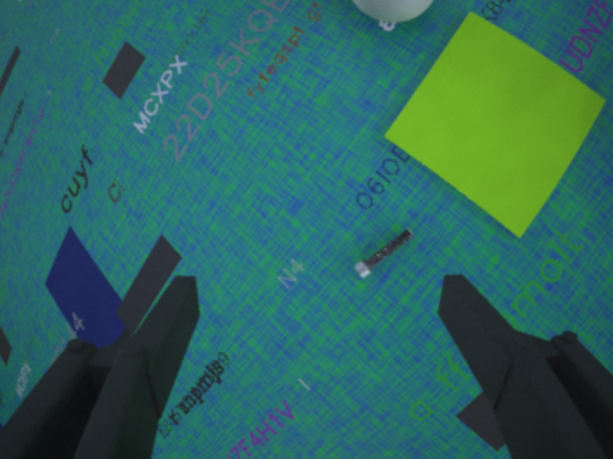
### How far into the scene is point (379, 65), counting from the camera?
A) 30.4 cm
B) 21.0 cm
B

### How far into the scene is the tile at pixel (497, 122), counting from the camera?
A) 18.5 cm
B) 12.4 cm
A

### How far into the scene is the bolt at pixel (382, 253), counting from the camera?
A) 5.7 cm
B) 10.8 cm
C) 3.0 cm
D) 20.5 cm
D

### How far into the scene is point (212, 386), counting from the camera?
A) 7.4 cm
B) 25.3 cm
C) 13.7 cm
B

### How far into the scene is point (19, 292), counting from the camera?
A) 8.7 cm
B) 34.8 cm
C) 69.5 cm
D) 17.4 cm
B

### How far into the scene is point (216, 48), counting from the camera?
A) 52.6 cm
B) 25.0 cm
B

### Is point (35, 62) nearer to the camera than point (379, 322), or the other way round?
A) point (379, 322)
B) point (35, 62)
A

